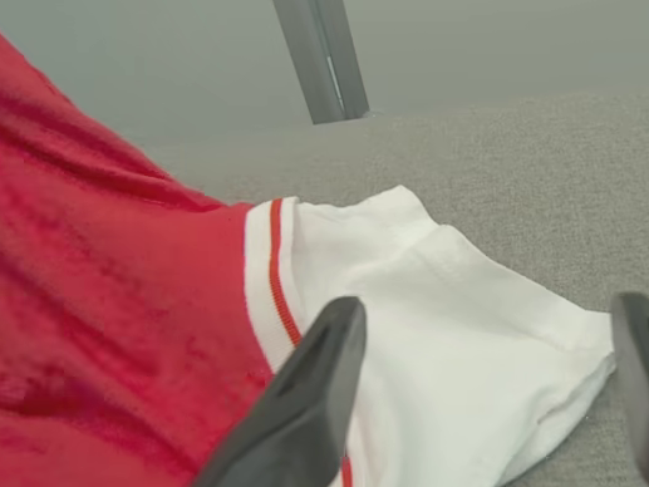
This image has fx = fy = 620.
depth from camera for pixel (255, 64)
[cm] 70.5 centimeters
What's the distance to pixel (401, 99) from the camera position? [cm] 70.3 centimeters
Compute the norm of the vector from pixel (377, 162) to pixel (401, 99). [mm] 378 millimeters
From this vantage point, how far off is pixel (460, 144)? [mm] 345 millimeters
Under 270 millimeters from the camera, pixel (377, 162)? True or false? False
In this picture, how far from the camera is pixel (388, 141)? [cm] 36.8 centimeters
